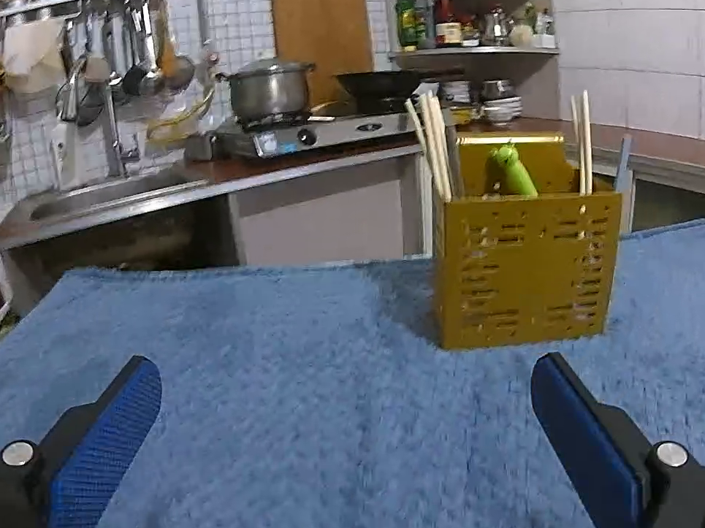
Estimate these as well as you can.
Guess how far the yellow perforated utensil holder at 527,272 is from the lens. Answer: 332 mm
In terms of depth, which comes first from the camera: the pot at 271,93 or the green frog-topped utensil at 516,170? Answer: the green frog-topped utensil
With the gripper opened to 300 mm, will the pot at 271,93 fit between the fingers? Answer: yes
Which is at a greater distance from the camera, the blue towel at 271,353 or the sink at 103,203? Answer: the sink
